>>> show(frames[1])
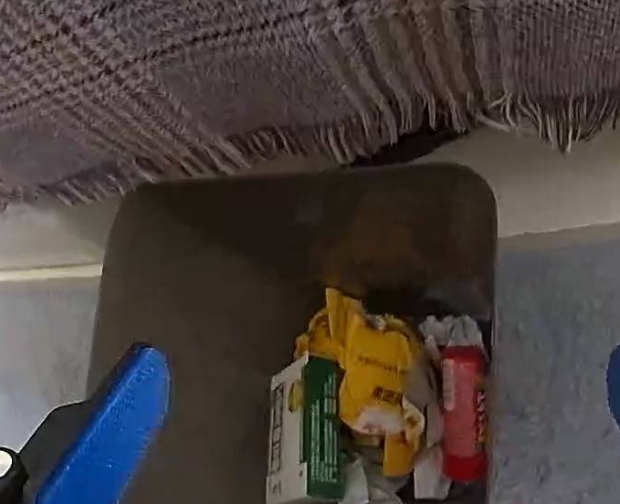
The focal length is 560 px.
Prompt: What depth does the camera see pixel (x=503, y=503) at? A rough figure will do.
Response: 375 millimetres

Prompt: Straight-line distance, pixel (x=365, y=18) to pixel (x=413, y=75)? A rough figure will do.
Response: 37 millimetres

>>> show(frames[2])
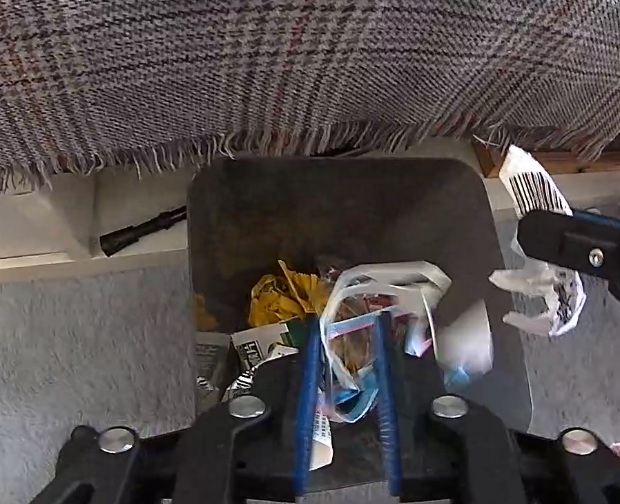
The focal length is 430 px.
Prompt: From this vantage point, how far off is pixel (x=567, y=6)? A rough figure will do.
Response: 152 millimetres

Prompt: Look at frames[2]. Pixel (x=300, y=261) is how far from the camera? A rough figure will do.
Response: 394 millimetres

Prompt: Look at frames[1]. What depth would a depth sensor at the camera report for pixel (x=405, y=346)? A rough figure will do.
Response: 204 millimetres

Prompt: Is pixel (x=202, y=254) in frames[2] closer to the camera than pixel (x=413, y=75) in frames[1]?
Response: no

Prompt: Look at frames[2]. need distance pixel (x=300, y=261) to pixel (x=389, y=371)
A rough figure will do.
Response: 311 millimetres

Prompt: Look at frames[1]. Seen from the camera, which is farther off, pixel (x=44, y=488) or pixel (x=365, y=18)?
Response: pixel (x=365, y=18)

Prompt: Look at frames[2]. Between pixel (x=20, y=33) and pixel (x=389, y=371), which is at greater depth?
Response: pixel (x=20, y=33)

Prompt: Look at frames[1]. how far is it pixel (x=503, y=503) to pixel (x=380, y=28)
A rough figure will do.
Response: 358 millimetres

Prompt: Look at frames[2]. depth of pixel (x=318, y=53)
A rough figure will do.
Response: 173 millimetres

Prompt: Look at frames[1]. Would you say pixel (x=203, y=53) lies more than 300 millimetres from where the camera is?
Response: no

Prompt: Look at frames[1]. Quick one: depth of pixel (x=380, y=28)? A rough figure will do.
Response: 160 millimetres

